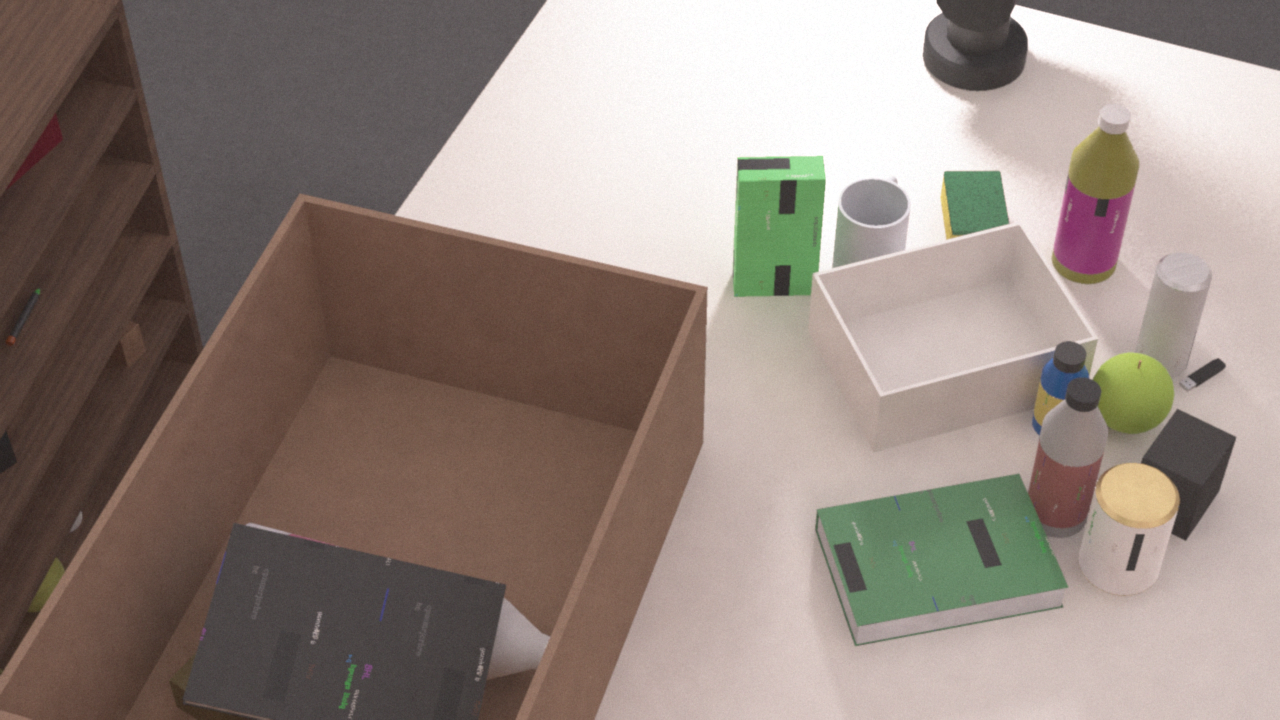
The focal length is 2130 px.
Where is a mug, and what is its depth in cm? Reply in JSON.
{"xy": [870, 220], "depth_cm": 223.7}
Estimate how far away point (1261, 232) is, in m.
2.272
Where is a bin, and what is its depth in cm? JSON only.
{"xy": [943, 333], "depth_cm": 217.2}
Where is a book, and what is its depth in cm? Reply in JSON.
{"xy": [939, 559], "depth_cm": 194.5}
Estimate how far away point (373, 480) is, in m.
2.047
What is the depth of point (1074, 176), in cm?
213.7
